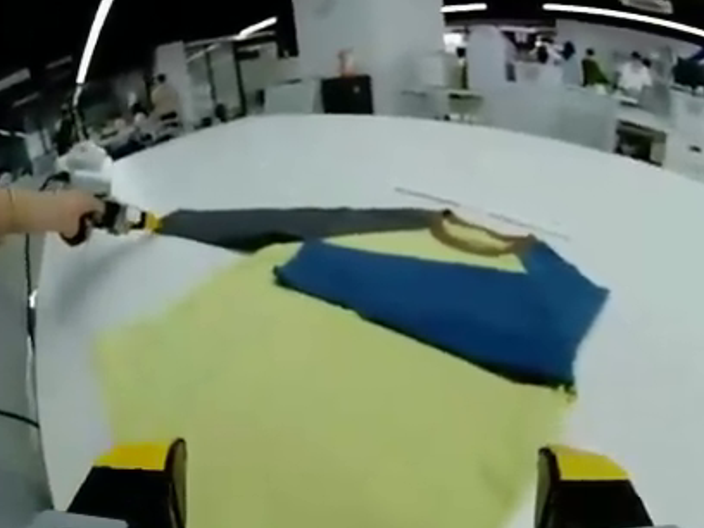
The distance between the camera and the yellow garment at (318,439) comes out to 21 cm.
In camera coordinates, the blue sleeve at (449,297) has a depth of 32 cm.
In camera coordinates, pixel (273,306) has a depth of 34 cm.
